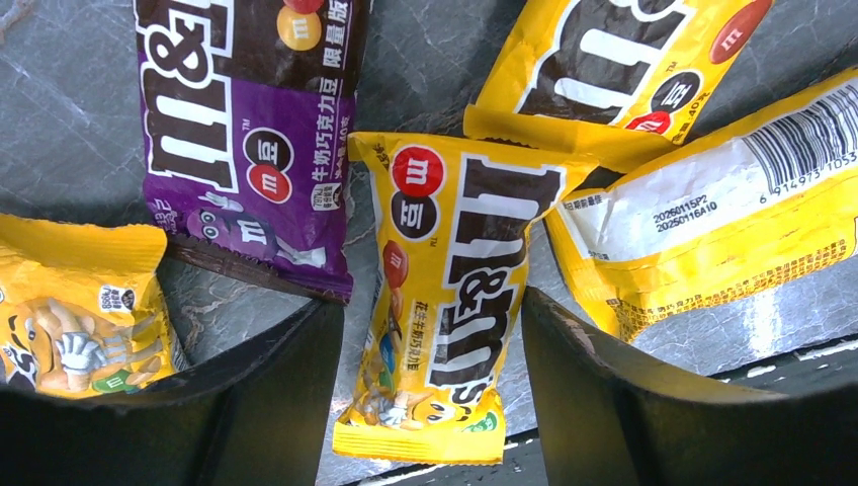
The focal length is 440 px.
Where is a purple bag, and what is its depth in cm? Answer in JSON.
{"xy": [251, 61], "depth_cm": 9.3}
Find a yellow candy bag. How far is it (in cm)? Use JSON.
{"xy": [724, 220], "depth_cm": 11.8}
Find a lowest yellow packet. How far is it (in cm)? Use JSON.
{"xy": [462, 191], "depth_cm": 10.3}
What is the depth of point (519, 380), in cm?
17.4
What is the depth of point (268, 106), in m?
0.097
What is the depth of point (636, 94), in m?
0.105
